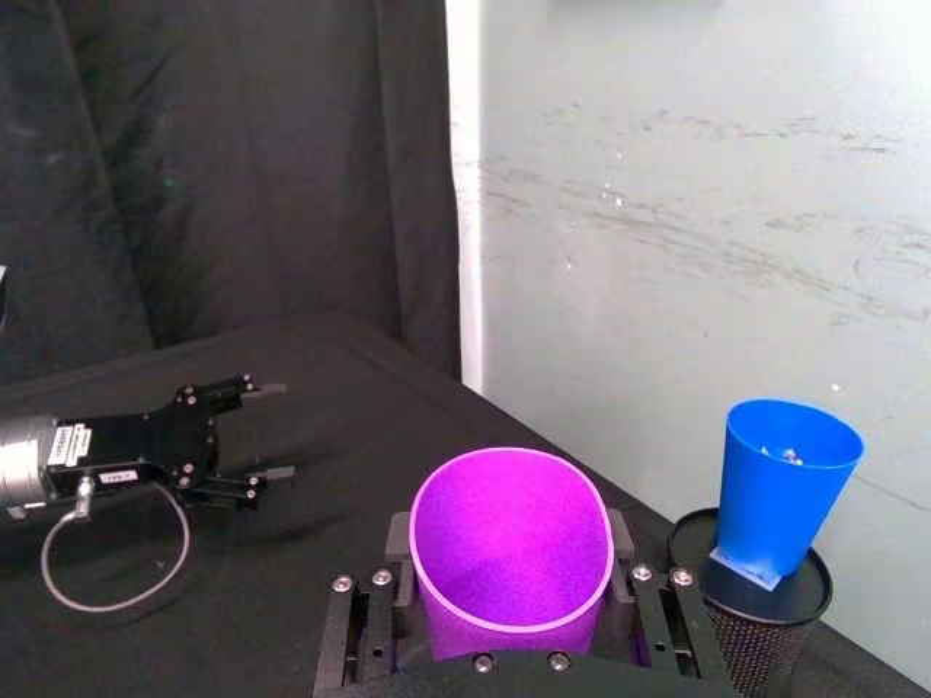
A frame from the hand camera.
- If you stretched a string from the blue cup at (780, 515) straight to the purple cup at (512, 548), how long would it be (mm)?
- 187 millimeters
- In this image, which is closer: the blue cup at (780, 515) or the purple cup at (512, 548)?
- The purple cup
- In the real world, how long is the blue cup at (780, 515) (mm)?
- 95 millimeters
